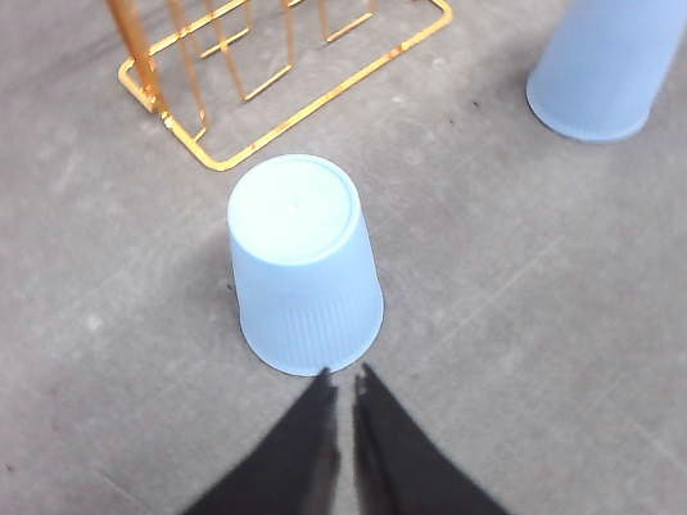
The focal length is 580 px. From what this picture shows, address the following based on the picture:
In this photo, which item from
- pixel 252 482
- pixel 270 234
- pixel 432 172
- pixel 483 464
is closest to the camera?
pixel 252 482

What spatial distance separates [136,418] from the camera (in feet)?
1.043

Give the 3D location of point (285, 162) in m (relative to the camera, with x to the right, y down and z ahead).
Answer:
(-0.026, -0.042, 0.258)

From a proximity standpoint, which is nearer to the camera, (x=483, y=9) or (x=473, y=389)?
(x=473, y=389)

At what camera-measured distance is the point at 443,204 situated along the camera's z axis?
0.377 m

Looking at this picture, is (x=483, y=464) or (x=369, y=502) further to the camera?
(x=483, y=464)

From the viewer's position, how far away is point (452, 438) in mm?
308

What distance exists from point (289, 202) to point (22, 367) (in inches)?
7.80

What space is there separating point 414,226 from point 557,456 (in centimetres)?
15.4

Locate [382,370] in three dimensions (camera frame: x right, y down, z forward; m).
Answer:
(0.022, 0.063, 0.327)

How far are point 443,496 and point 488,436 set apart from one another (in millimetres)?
246

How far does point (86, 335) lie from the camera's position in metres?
0.340

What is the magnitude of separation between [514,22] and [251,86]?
8.29 inches

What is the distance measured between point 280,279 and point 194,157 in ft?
0.615

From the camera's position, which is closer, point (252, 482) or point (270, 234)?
point (252, 482)

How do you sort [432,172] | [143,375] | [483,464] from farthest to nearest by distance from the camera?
1. [432,172]
2. [143,375]
3. [483,464]

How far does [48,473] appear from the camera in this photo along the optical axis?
30.6cm

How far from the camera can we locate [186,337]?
338 millimetres

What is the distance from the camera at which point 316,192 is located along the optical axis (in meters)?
0.252

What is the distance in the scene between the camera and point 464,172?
38.9 centimetres

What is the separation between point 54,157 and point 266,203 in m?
0.230

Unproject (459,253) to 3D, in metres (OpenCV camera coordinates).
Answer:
(0.072, -0.002, 0.360)

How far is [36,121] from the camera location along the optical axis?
0.417m
